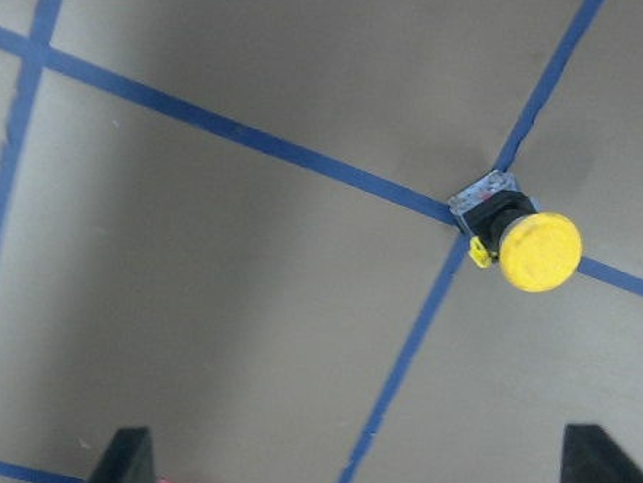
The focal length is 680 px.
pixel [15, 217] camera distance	34 cm
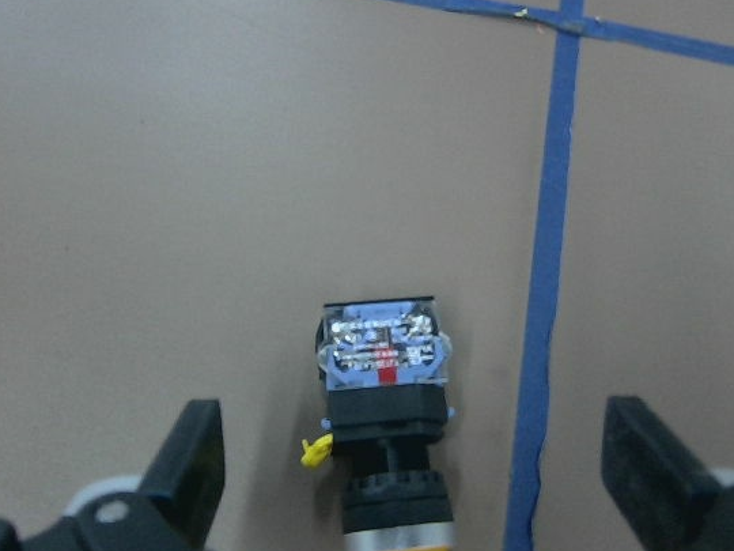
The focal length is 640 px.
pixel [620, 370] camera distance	21 cm
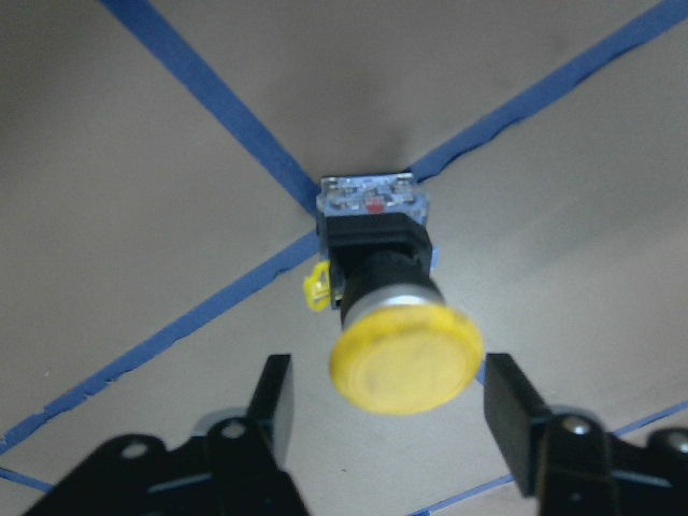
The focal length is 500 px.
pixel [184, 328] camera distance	22 cm
